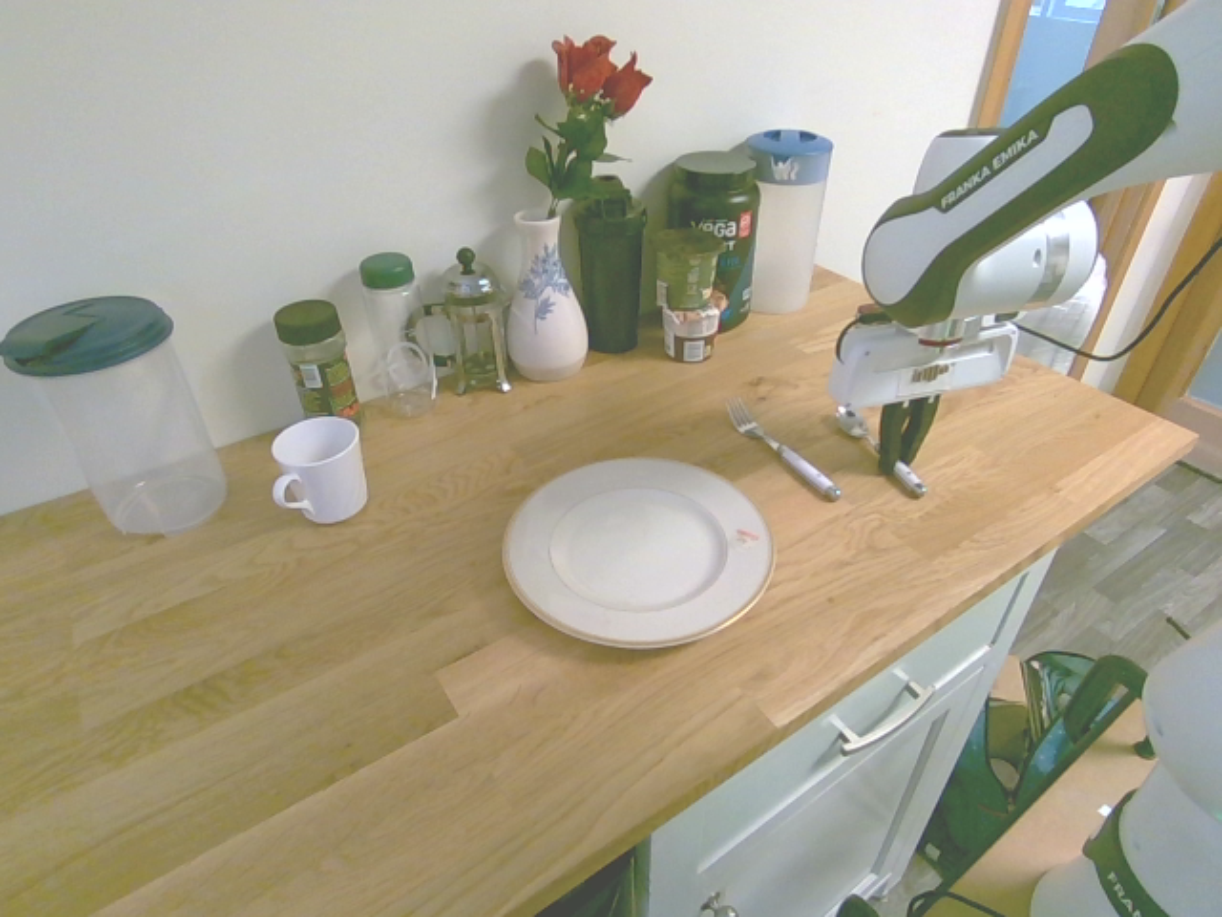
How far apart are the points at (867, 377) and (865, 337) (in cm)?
4.0
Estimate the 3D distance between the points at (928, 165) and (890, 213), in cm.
10.5
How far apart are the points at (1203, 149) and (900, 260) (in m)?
0.190
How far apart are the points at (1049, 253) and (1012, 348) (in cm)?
21.4
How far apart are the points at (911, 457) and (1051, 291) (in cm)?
26.8
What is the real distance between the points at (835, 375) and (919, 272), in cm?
19.1
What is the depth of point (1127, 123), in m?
0.410
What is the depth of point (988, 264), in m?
0.555
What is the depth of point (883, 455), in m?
0.826
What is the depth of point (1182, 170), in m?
0.426
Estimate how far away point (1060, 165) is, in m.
0.445
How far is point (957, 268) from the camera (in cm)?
53.4
